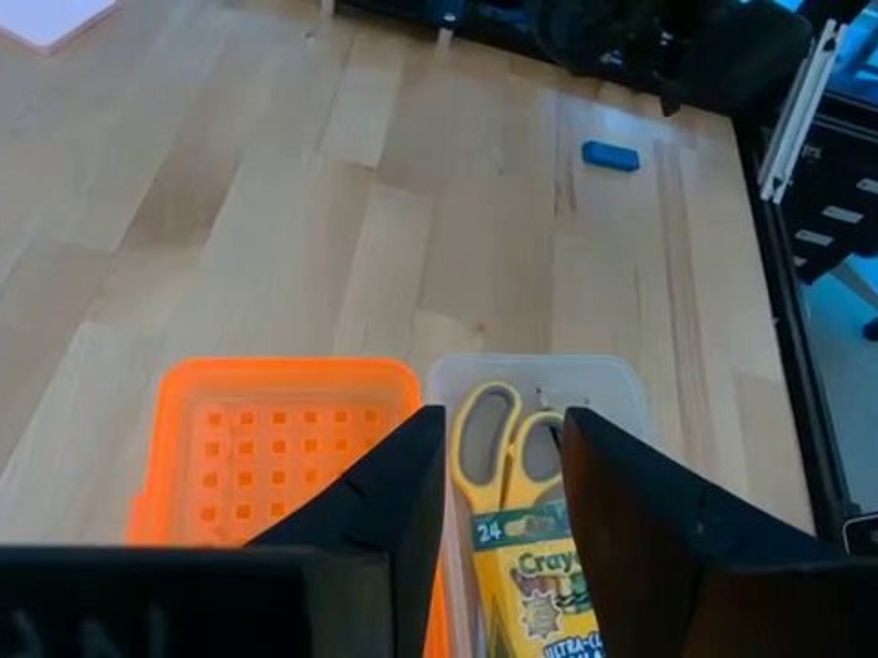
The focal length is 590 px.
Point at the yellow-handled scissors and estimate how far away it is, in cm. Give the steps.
Location: (509, 492)
Opposite edges: (504, 508), (508, 383)
Apparent size = sqrt((508 - 504)**2 + (508 - 383)**2) = 125 px
True size ~ 7.6 cm
Distance from the camera = focal length * true size / apparent size = 590 * 7.6 / 125 = 35.9 cm
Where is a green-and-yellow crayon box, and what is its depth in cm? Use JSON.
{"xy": [533, 587], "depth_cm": 27.9}
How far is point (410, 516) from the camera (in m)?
0.067
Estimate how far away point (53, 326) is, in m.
0.329
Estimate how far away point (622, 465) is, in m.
0.079
